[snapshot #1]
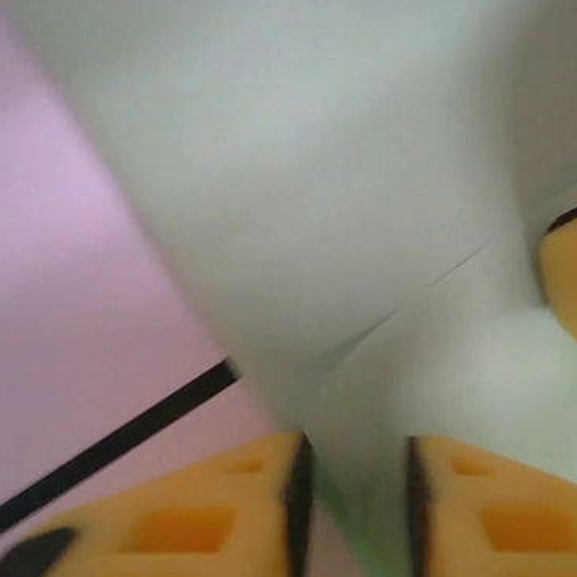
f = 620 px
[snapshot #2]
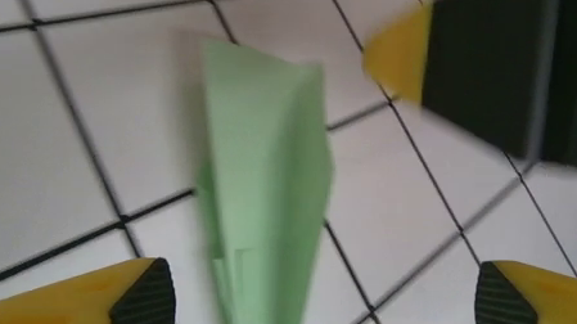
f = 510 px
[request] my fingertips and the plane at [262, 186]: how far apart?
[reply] 177 mm
